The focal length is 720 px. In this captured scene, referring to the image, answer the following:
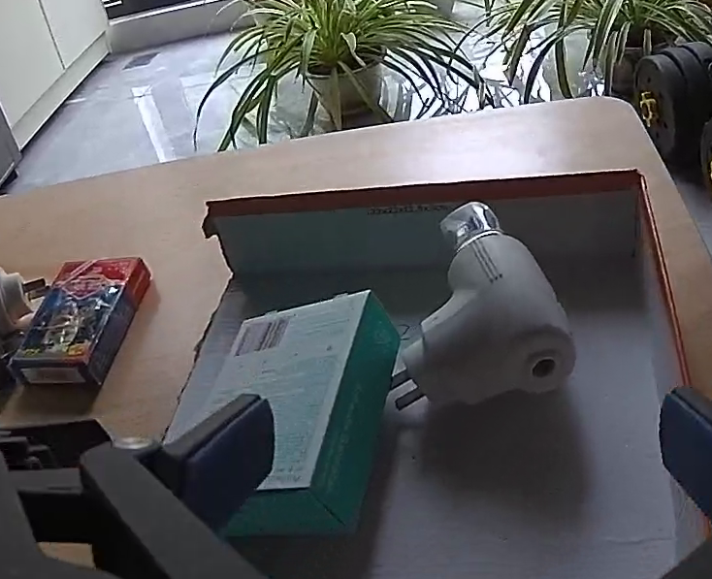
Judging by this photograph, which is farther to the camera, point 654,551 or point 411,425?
point 411,425

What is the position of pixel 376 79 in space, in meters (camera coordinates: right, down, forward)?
(0.032, -0.372, 1.250)

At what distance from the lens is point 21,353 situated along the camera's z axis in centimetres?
37.3

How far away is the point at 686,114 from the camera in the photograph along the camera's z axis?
924 millimetres

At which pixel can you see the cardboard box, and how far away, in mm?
(656,287), 280 mm

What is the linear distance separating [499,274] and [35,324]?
10.53 inches

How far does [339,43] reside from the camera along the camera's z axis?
3.847ft

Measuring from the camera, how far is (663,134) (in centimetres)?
97.1

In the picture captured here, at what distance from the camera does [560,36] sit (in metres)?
1.111

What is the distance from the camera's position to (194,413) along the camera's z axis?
1.094 feet

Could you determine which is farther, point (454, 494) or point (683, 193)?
point (683, 193)

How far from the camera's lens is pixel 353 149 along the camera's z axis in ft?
1.601

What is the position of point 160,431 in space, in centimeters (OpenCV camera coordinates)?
(-9.4, 6.8, 33.3)

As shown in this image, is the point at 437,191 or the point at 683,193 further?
the point at 683,193

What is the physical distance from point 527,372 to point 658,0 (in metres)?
1.042

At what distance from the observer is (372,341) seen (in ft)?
0.949

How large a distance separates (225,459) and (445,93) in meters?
1.155

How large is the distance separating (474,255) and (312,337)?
0.073 meters
